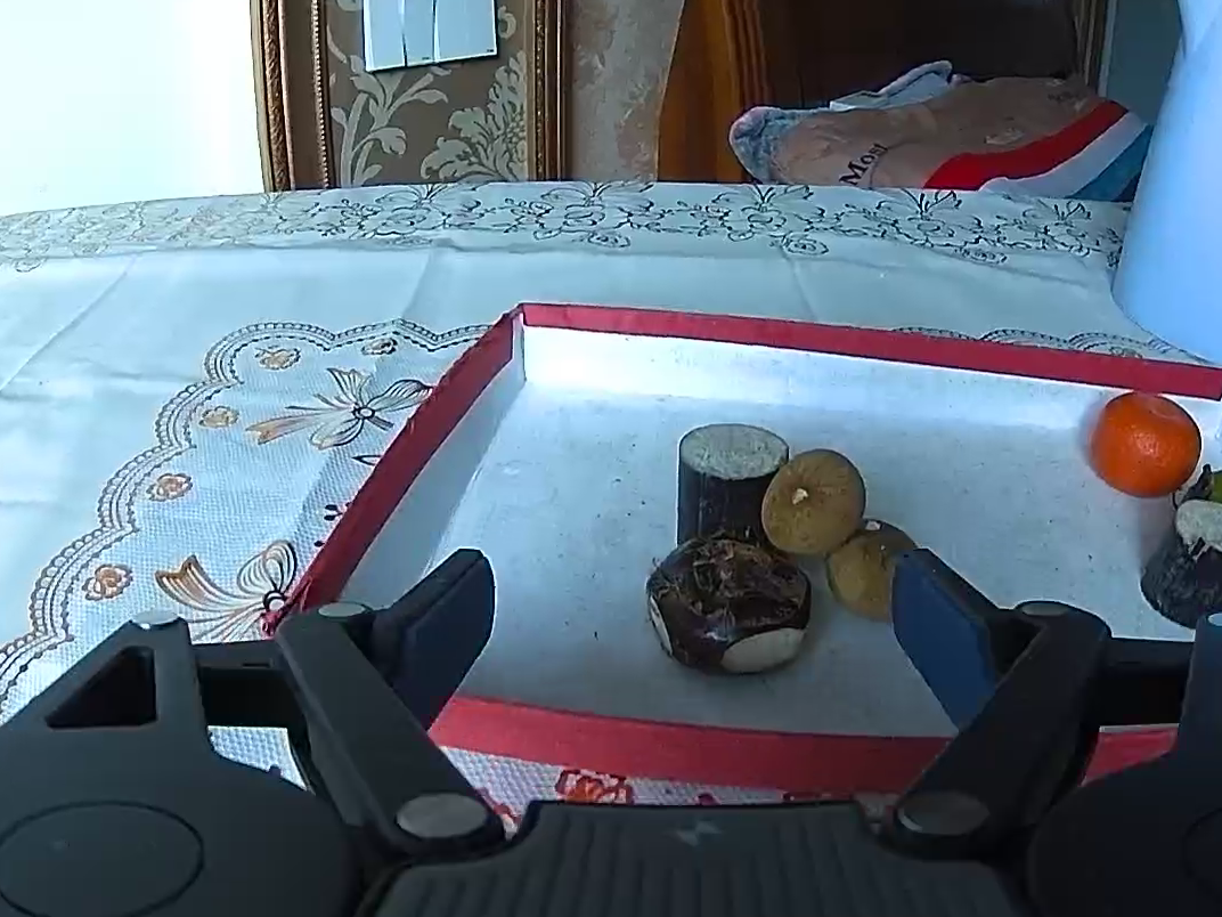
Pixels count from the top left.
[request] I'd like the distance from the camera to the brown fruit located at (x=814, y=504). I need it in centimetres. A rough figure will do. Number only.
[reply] 23
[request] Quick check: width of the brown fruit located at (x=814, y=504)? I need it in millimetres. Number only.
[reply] 28
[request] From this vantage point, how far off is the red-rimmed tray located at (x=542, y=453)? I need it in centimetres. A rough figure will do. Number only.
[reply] 31
